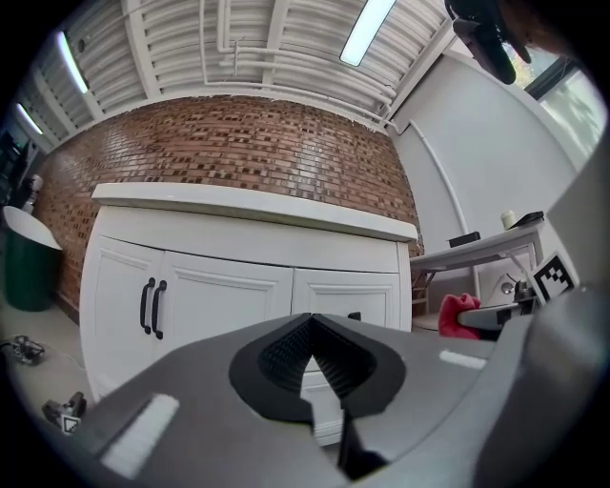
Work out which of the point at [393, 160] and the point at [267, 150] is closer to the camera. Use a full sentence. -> Of the point at [393, 160] and the point at [267, 150], nearest the camera position is the point at [267, 150].
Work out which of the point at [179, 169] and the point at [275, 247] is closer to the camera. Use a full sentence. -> Of the point at [179, 169] and the point at [275, 247], nearest the camera position is the point at [275, 247].
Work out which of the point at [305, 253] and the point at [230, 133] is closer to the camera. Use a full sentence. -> Of the point at [305, 253] and the point at [230, 133], nearest the camera position is the point at [305, 253].
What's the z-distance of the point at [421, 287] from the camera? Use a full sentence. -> The estimated depth of the point at [421, 287] from the camera is 879 millimetres.
